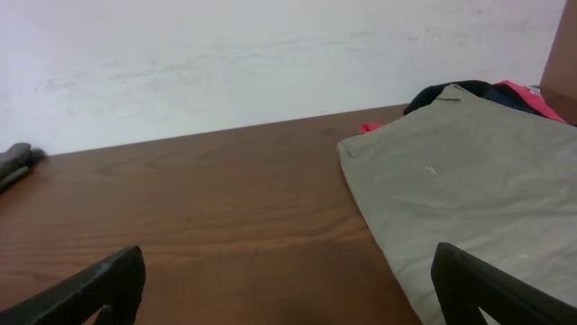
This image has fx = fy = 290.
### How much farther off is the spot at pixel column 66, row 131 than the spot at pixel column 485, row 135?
20.7 cm

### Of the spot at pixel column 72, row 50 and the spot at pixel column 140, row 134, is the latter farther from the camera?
Yes

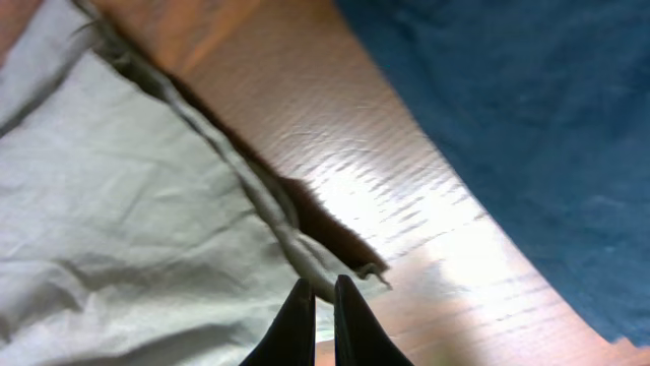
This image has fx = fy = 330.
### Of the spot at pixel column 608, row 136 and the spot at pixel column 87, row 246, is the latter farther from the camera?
Yes

